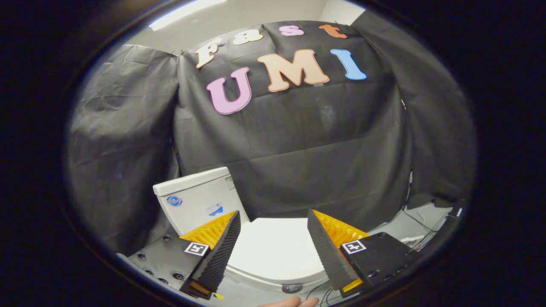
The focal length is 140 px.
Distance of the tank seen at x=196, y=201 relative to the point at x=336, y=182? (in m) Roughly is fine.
approx. 0.67 m
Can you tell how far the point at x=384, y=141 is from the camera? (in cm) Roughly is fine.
approx. 64 cm
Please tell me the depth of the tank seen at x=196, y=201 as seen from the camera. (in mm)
approx. 411 mm
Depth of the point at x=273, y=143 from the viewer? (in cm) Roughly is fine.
approx. 72 cm
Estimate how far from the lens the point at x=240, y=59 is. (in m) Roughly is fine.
approx. 0.63 m
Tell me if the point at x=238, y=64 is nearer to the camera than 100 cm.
yes
